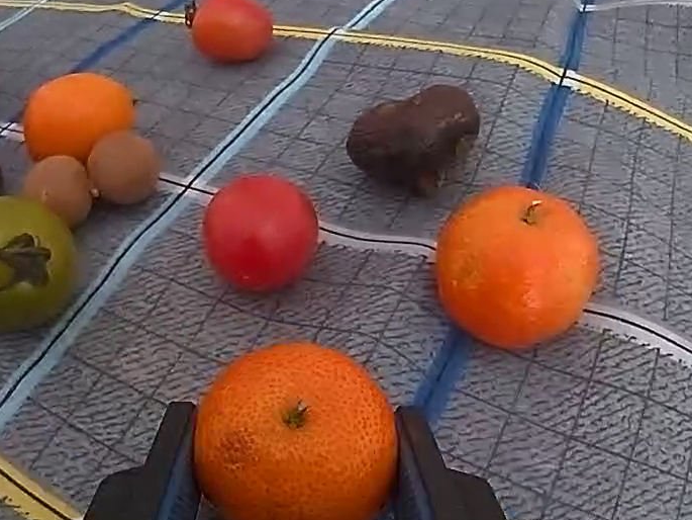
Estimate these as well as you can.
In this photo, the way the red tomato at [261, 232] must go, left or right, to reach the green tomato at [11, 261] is left.
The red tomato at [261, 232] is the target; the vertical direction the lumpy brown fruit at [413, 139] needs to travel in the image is down.
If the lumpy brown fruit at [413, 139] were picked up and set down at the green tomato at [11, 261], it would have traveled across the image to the left.
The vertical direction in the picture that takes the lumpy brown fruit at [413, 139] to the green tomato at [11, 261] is down.
